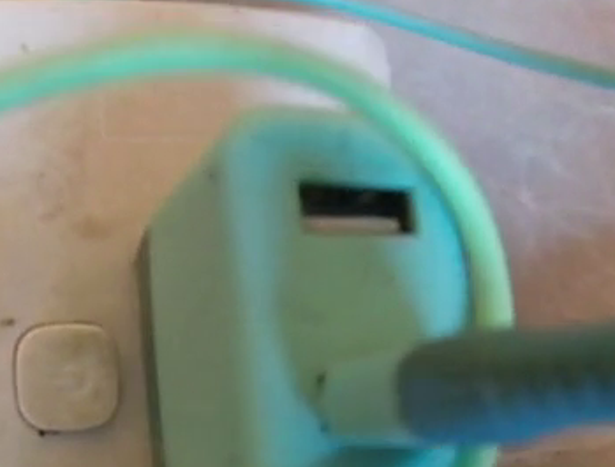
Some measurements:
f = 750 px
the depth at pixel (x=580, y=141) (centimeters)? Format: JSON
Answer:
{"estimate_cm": 17.6}
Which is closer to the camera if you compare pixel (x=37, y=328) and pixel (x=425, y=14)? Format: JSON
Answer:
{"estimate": "pixel (x=37, y=328)"}
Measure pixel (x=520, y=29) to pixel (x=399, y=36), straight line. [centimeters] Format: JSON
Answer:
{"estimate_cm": 3.5}
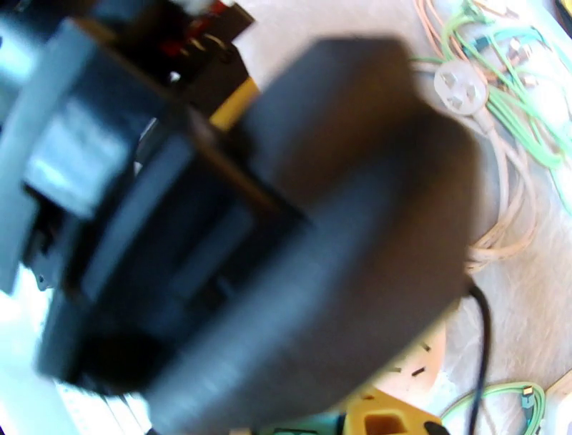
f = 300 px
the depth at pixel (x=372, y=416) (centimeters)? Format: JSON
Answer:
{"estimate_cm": 6.6}
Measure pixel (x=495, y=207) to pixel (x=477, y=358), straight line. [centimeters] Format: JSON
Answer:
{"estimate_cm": 10.0}
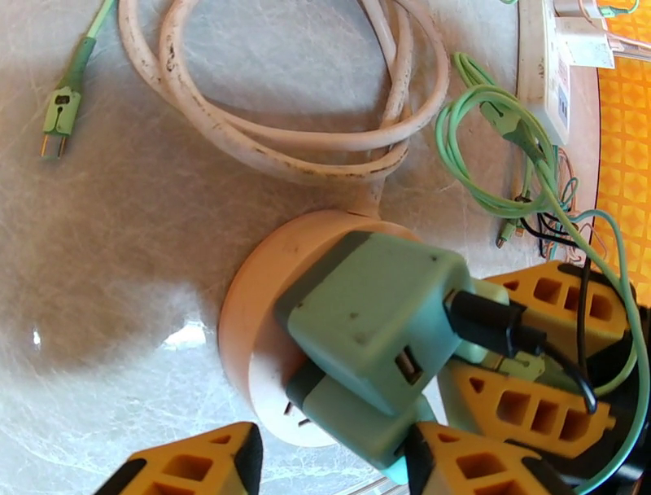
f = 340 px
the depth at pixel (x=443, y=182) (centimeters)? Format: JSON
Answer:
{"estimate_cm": 18.6}
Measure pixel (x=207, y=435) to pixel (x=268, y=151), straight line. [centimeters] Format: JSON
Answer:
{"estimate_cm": 8.4}
